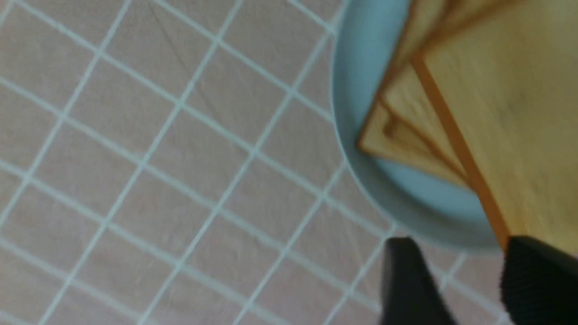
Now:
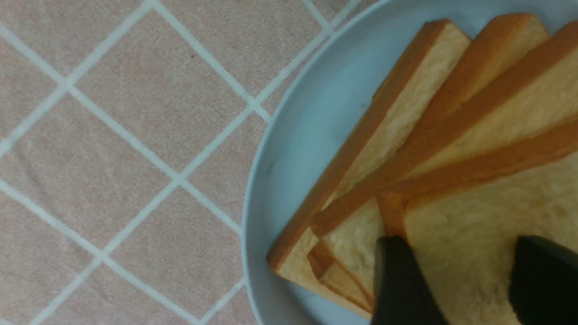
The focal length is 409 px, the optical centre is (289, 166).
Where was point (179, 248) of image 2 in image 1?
[301, 140]
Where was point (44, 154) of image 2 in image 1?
[214, 88]
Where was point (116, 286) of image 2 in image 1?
[266, 170]
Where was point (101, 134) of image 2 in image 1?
[243, 70]
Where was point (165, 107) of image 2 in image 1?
[278, 45]
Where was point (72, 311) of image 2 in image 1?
[242, 189]
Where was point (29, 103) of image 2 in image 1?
[202, 58]
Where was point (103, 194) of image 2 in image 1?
[250, 109]
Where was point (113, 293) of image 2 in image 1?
[264, 175]
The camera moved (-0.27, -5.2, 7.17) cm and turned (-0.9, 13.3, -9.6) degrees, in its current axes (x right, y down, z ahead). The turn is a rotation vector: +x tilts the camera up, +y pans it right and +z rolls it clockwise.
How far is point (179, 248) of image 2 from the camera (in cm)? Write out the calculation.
In image 1: (301, 140)
Lens distortion: small
With the camera's turn undone = (301, 140) rotated by (0.9, -13.3, 9.6) degrees = (210, 127)
Disparity in y = 127 − 248 = -121 px
Pixels from centre = 127 − 166 = -39 px
Depth = (focal length × move down − pixels from centre × move ahead) ÷ disparity = (409 × (-5.2) − (-39) × 7.17) ÷ (-121) = (-2126.8 − (-279.63)) ÷ (-121) = -1847.17 ÷ (-121) = 15.3 cm
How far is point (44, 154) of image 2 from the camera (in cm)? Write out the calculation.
In image 1: (214, 88)
Lens distortion: small
With the camera's turn undone = (214, 88) rotated by (0.9, -13.3, 9.6) degrees = (126, 55)
Disparity in y = 55 − 154 = -99 px
Pixels from centre = 55 − 166 = -111 px
Depth = (focal length × move down − pixels from centre × move ahead) ÷ disparity = (409 × (-5.2) − (-111) × 7.17) ÷ (-99) = (-2126.8 − (-795.87)) ÷ (-99) = -1330.93 ÷ (-99) = 13.4 cm
